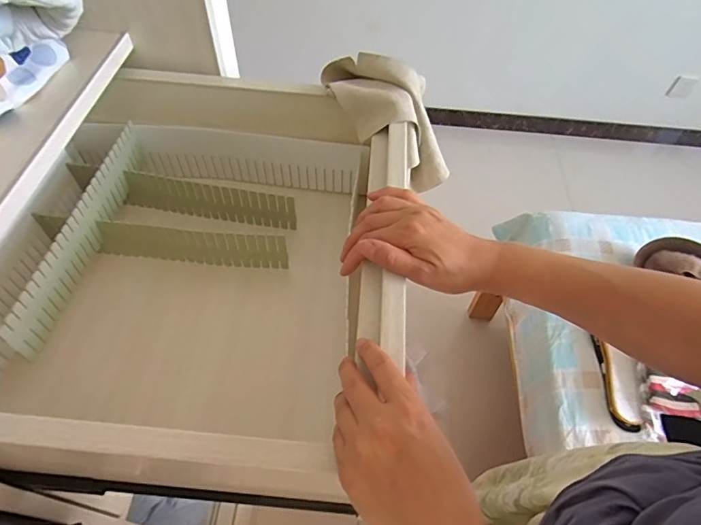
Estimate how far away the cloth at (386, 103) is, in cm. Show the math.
Opposite edges: (356, 55), (439, 185)
Real size ≈ 19.1 cm
Size in pixels = √((439 − 356)² + (185 − 55)²) = 154 px
Focal length ≈ 450 px
Depth = focal length × real size ÷ size in pixels = 450 × 19.1 ÷ 154 = 55.8 cm
